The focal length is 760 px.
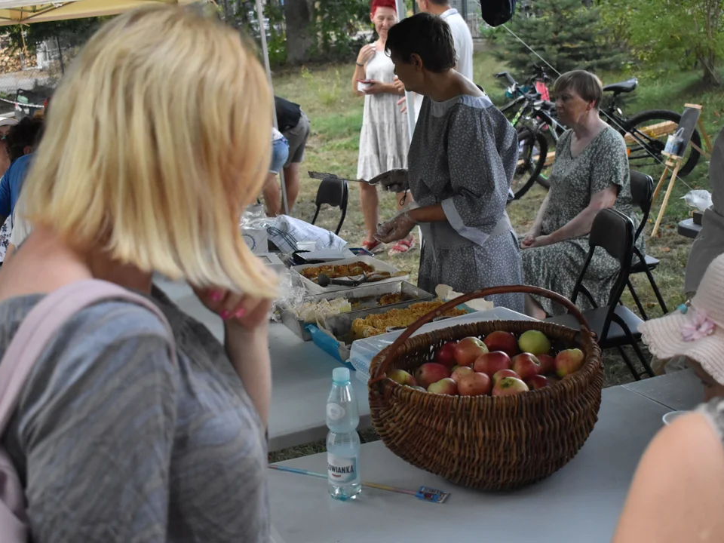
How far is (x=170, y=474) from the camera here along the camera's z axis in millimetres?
833

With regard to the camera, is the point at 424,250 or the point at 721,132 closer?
the point at 721,132

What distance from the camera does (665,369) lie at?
7.28 ft

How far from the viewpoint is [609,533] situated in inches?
52.6

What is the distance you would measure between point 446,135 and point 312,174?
1.22m

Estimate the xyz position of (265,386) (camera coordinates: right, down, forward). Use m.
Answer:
(-0.13, 0.16, 1.05)

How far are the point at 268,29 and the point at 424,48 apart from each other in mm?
9629

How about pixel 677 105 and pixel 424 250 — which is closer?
pixel 424 250

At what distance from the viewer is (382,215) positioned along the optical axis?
7945 millimetres

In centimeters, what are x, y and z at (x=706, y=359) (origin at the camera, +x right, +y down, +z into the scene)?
(52, 13, 116)

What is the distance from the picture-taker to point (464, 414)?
4.54ft

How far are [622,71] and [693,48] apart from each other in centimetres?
148

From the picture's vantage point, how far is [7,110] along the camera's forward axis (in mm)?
11694

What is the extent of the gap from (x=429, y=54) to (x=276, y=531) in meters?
1.86

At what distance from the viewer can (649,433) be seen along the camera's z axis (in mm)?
1717

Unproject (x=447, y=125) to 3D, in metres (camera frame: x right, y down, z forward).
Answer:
(0.30, -0.52, 2.71)

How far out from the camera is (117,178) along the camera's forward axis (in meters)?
0.80

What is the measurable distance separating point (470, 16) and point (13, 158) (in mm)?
8900

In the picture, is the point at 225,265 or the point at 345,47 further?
the point at 345,47

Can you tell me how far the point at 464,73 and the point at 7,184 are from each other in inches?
112

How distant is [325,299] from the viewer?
2.67 m

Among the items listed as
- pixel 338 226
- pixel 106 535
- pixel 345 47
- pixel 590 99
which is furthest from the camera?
pixel 345 47

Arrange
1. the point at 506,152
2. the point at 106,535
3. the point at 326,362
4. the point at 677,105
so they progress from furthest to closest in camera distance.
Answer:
1. the point at 677,105
2. the point at 506,152
3. the point at 326,362
4. the point at 106,535
